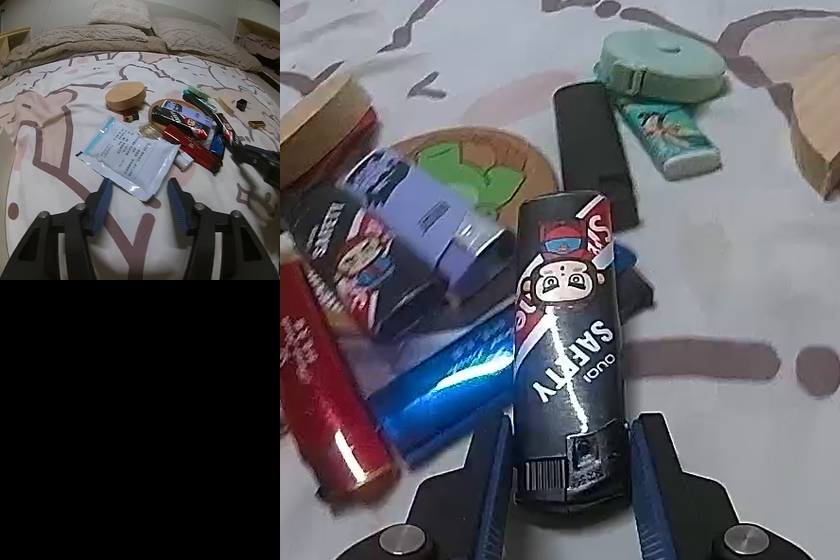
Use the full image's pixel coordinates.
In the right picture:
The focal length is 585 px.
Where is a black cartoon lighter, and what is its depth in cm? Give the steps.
Pixel: (567, 350)
Opposite edges: (516, 355), (622, 350)
Size in pixels = √((622 − 516)² + (355 − 350)²) = 106 px
Actual size ≈ 2.4 cm
Distance = focal length × actual size ÷ size in pixels = 585 × 2.4 ÷ 106 = 13.2 cm
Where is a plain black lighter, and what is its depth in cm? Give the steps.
Pixel: (590, 146)
Opposite edges: (560, 166), (624, 151)
Size in pixels = √((624 − 560)² + (166 − 151)²) = 66 px
Actual size ≈ 2.1 cm
Distance = focal length × actual size ÷ size in pixels = 585 × 2.1 ÷ 66 = 18.6 cm
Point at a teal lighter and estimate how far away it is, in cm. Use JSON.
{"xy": [671, 136], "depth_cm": 19.1}
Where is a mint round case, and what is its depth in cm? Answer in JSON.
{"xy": [660, 67], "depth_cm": 20.1}
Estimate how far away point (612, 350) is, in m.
0.130
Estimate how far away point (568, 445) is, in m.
0.117
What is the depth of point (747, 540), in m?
0.075
